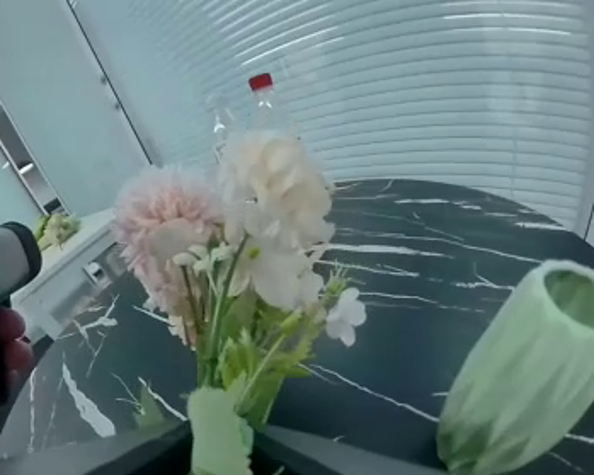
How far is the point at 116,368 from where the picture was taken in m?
0.225

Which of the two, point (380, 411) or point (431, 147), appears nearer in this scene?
point (380, 411)

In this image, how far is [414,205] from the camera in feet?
1.370

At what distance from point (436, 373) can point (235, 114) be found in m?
0.643

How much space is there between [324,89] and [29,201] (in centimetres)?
266.7

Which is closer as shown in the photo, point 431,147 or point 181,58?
point 431,147

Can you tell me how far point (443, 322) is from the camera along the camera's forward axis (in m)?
0.220

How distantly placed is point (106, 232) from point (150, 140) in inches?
14.40

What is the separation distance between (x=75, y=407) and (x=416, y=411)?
0.344 metres

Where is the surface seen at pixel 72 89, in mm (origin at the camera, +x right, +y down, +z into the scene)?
(-777, -625, 693)

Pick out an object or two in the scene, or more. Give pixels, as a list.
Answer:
- pale green ribbed vase (535, 366)

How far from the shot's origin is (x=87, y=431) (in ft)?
0.492

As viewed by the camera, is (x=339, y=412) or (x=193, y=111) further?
(x=193, y=111)

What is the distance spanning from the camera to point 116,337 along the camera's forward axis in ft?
0.901

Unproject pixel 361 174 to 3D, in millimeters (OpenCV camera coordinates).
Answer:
(140, -135, 578)

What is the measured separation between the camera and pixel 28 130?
934 mm

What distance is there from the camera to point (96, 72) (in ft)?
2.042

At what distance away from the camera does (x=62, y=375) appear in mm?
219
